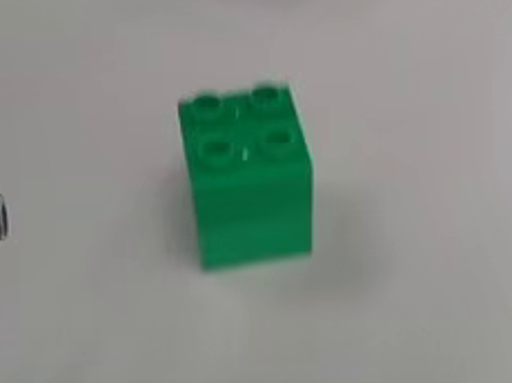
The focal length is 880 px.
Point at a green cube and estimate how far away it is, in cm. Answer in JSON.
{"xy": [248, 152], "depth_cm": 21.9}
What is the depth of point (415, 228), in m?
0.245
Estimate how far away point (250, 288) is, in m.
0.234
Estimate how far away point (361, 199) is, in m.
0.253
